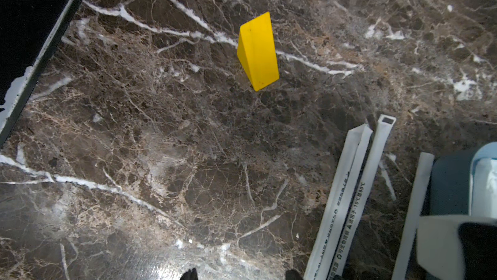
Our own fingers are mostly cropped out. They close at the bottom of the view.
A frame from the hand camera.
Prompt: Relative to the TCP, is the yellow block off to the right?
Response: Yep

Prompt: Which vertical adjustment, up or down in the camera picture, aims the jaws straight at the yellow block?
Response: Up

Prompt: Measured only along the gripper's pointing direction, how far away from the fingertips is the yellow block?
Response: Roughly 15 cm

